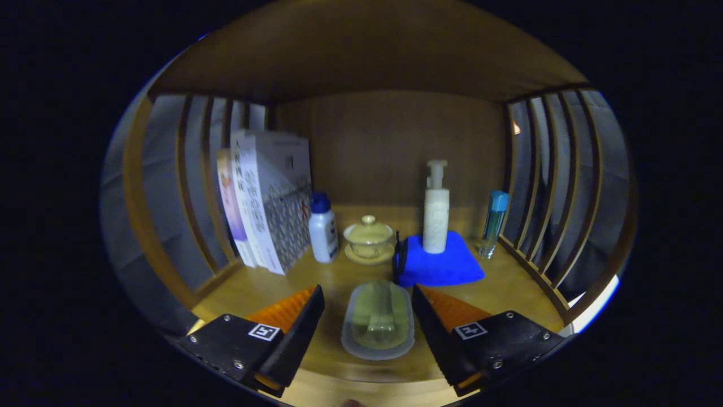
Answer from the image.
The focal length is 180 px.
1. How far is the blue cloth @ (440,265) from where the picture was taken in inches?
10.4
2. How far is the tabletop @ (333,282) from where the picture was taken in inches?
10.4
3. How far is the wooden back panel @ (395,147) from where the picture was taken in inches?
13.6
